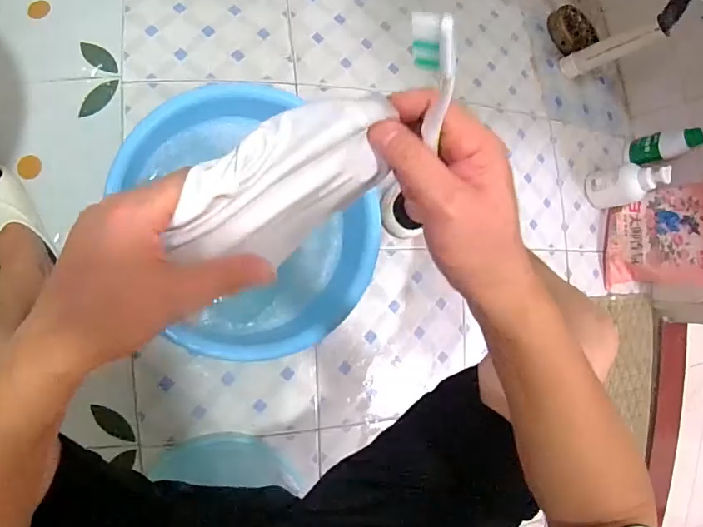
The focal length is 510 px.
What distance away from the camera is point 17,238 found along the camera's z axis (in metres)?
0.591

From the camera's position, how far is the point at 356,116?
10.10 inches

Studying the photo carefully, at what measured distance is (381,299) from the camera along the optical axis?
2.947ft

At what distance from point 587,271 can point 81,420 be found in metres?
1.069

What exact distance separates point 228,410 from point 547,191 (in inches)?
31.27

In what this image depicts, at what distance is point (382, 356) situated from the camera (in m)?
0.880

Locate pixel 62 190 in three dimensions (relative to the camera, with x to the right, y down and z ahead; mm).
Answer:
(-430, -122, 683)

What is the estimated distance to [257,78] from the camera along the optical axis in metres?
0.828

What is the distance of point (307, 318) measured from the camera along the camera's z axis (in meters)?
0.725

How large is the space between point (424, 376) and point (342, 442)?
19.2 cm

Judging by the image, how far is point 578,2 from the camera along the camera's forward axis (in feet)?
4.005

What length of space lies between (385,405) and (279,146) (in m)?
0.683

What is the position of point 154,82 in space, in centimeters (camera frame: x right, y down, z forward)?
(-30.7, -30.6, 76.0)

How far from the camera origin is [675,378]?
3.996 feet

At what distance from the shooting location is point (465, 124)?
261mm

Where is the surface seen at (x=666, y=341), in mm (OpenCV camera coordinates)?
(883, 178, 1210)
